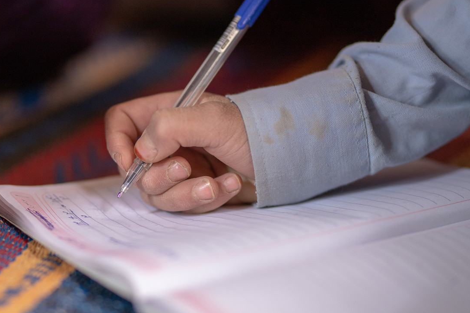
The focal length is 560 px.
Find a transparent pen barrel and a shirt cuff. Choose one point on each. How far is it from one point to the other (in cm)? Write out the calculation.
Transparent pen barrel: at (208, 70), depth ≈ 30.2 cm
Shirt cuff: at (307, 134), depth ≈ 28.5 cm
Offset across the image ≈ 6.1 cm
Depth offset = 30.2 - 28.5 = 1.7 cm
Straight-line distance = sqrt(offset across the image^2 + depth offset^2) = sqrt(6.1^2 + 1.7^2) = 6.3 cm
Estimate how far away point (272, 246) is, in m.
0.228
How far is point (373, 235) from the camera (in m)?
0.247
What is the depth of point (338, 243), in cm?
23.8
